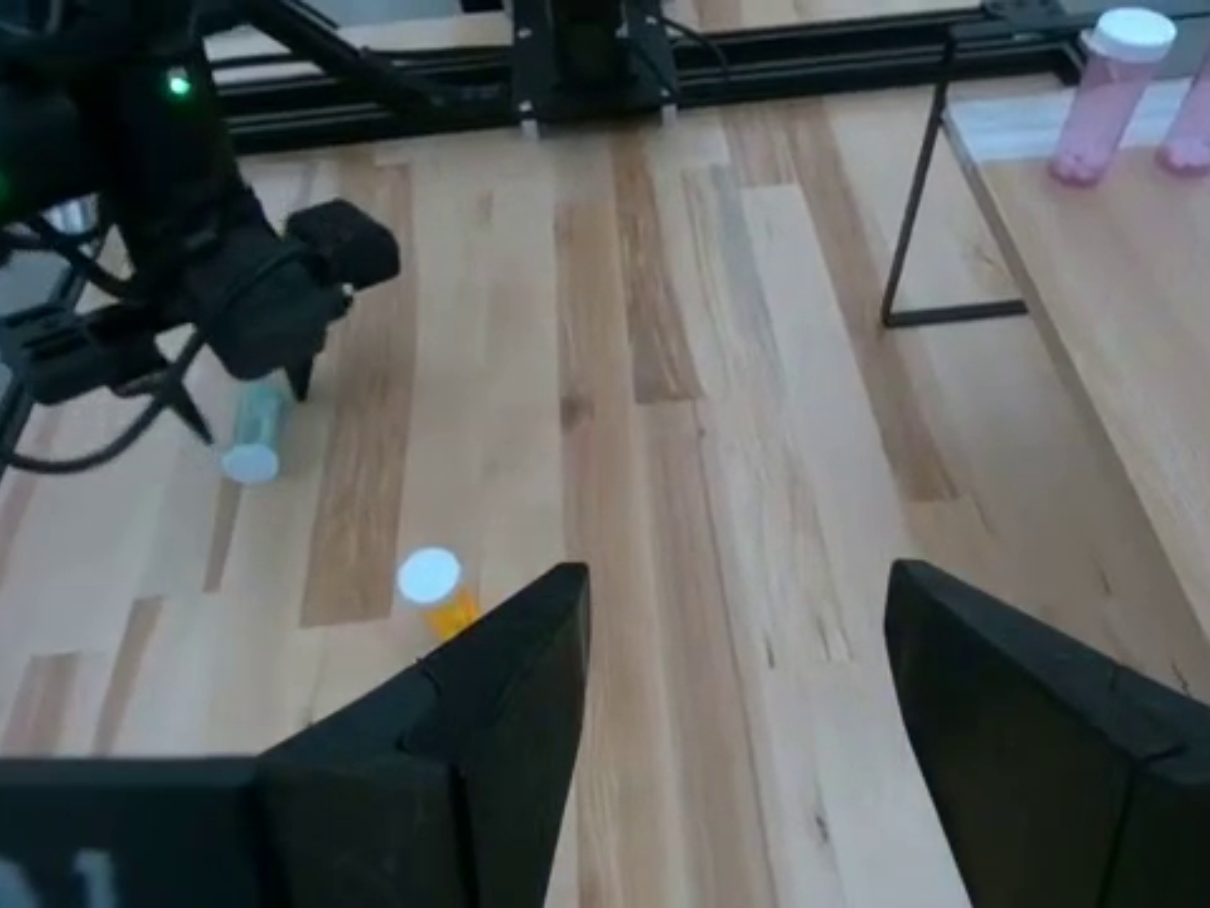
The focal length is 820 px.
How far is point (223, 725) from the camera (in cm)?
37.5
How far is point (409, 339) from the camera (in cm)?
51.0
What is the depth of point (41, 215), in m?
0.318
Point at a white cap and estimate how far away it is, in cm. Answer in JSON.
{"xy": [429, 576], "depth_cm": 34.6}
